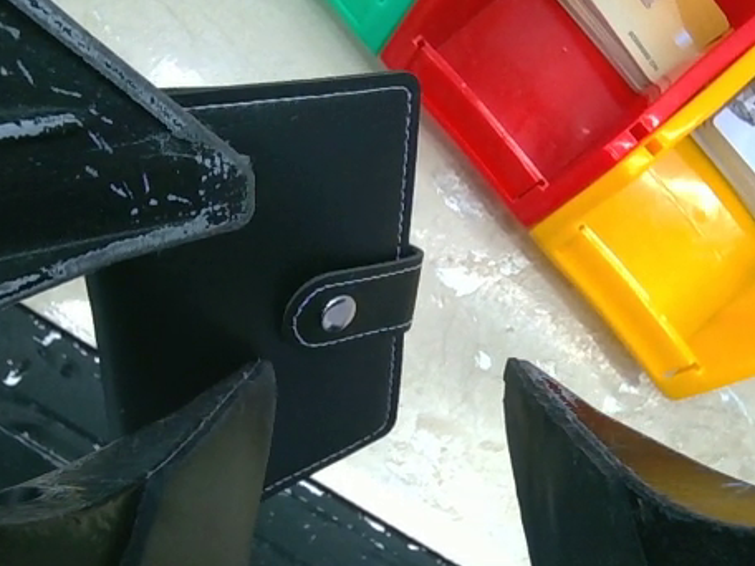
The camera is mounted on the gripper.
Operator: If I push the yellow bin at column 714, row 305 from its left side, will it move away from the centre or toward the centre of the photo?
Robot: away from the centre
Operator: In a vertically flipped version of this photo, is the yellow bin at column 714, row 305 on the right or left?
Robot: right
